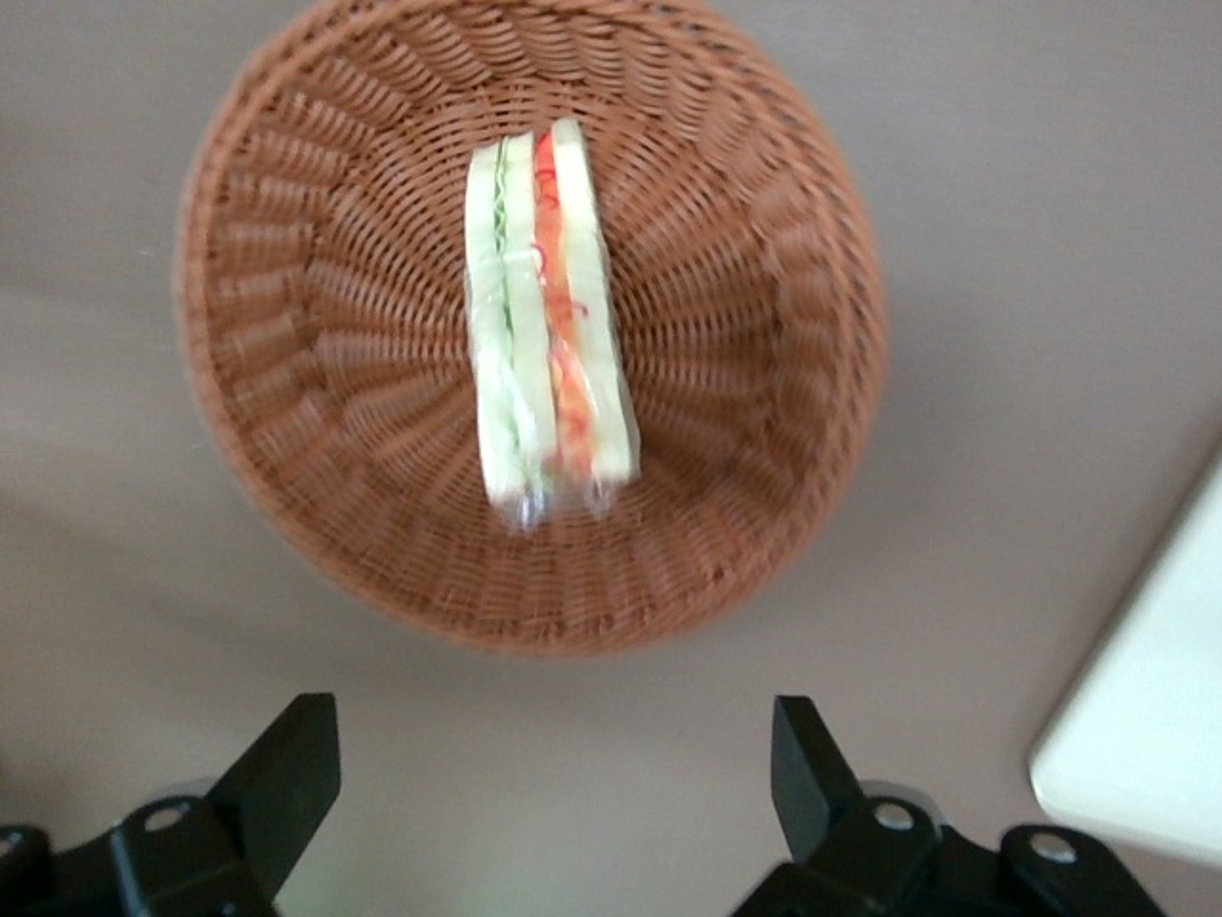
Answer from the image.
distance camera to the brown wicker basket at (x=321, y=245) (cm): 33.9
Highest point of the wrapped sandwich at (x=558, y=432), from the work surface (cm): 12.9
